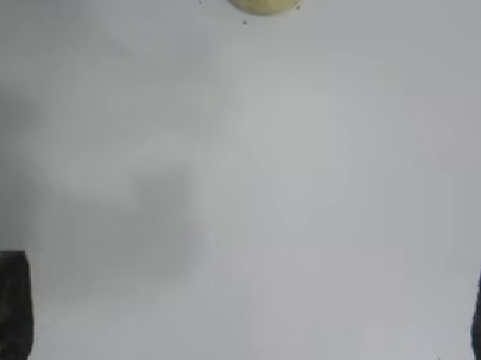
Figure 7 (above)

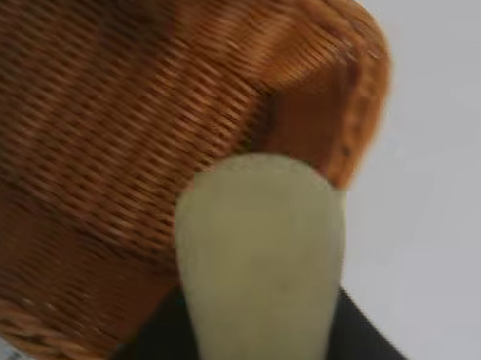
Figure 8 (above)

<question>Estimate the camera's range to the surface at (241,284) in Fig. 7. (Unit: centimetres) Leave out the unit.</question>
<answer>36</answer>
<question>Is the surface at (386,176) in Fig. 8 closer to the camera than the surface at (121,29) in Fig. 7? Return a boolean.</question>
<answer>True</answer>
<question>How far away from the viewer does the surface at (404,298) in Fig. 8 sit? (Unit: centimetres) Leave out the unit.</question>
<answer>34</answer>
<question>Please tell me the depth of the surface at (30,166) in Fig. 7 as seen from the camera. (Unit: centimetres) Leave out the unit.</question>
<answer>38</answer>
